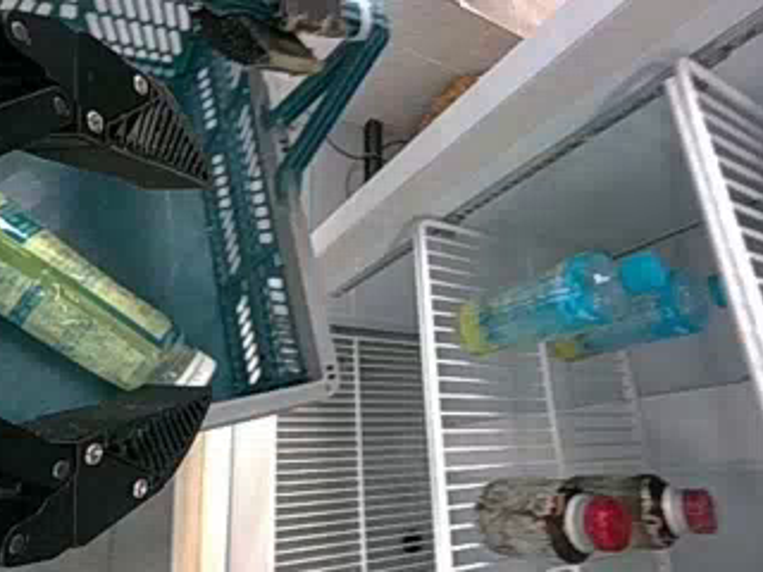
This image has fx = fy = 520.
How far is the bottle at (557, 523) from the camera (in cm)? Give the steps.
Actual size ≈ 12.7 cm
Endpoints: (478, 523), (630, 523)
Size in pixels = 630 - 478 = 152 px
Distance = focal length × actual size / size in pixels = 520 × 12.7 / 152 = 43.4 cm
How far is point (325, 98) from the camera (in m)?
0.26
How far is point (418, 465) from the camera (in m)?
1.01
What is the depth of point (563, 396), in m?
0.62
